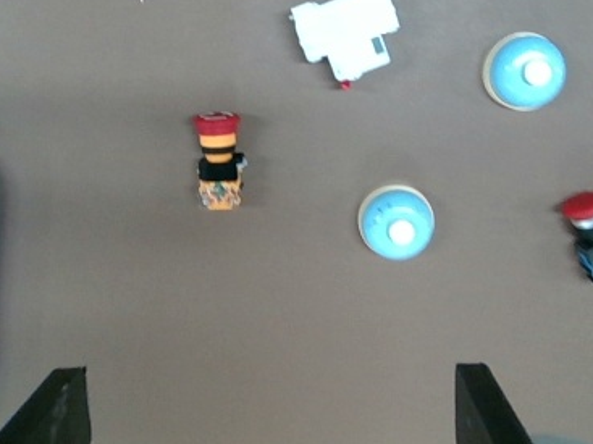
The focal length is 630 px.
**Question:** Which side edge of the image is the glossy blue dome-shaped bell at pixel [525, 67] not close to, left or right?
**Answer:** left

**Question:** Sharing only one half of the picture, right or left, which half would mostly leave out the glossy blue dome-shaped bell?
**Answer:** left

